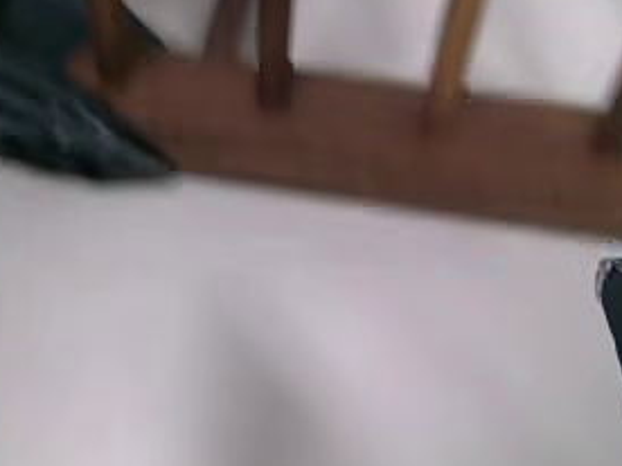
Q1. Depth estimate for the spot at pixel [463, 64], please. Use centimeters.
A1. It's about 18.9 cm away.

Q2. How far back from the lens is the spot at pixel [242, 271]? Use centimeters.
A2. That's 20.1 cm.

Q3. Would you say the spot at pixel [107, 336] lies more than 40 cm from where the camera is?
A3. no

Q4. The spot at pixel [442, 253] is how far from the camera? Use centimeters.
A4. 20.9 cm or so.

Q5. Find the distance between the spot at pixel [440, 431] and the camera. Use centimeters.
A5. It's 18.4 cm away.

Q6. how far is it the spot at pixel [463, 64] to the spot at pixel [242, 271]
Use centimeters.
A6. Looks like 6.5 cm.

